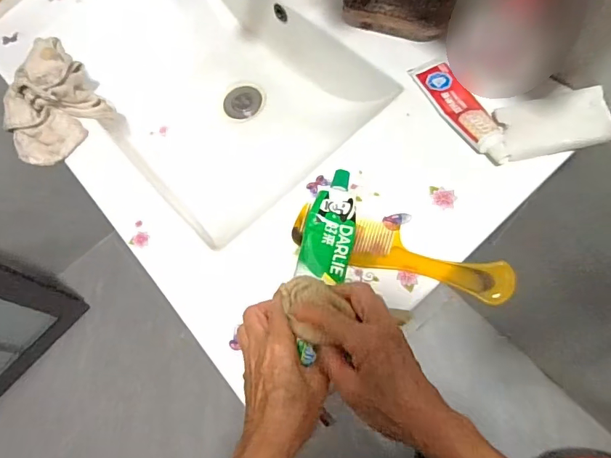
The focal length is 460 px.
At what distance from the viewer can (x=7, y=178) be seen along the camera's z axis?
110.5 centimetres

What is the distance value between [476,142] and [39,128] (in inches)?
20.38

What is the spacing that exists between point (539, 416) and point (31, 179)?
1.423 m

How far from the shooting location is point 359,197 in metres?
0.491

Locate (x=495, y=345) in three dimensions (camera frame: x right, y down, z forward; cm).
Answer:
(47.8, 29.1, 125.1)

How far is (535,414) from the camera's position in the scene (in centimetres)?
124.8

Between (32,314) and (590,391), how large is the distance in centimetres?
138.8

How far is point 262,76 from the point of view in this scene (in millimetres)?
709

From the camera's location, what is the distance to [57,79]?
1.770ft

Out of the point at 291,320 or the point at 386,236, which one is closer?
the point at 291,320

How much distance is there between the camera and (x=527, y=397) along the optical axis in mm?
1249

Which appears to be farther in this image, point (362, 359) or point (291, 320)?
point (291, 320)

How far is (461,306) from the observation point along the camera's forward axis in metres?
1.284

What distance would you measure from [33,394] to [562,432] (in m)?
1.361

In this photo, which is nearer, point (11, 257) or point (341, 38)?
point (341, 38)

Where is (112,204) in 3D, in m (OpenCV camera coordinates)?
(-0.225, -0.029, 0.521)

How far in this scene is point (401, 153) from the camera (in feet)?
1.681

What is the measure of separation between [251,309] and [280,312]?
0.031 metres

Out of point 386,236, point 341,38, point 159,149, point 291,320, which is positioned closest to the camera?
point 291,320

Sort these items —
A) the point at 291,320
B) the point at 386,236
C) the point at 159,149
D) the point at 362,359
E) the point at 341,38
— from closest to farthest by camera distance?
the point at 362,359 < the point at 291,320 < the point at 386,236 < the point at 341,38 < the point at 159,149

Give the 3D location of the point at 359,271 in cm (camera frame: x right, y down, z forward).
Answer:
(5.1, 4.0, 46.4)

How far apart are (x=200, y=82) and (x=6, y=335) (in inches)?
37.69

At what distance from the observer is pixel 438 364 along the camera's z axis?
1300 mm
